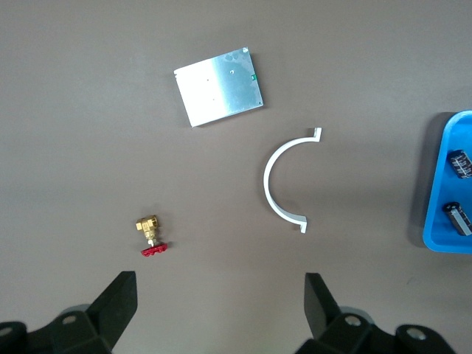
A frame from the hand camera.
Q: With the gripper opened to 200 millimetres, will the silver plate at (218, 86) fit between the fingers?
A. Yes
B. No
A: A.
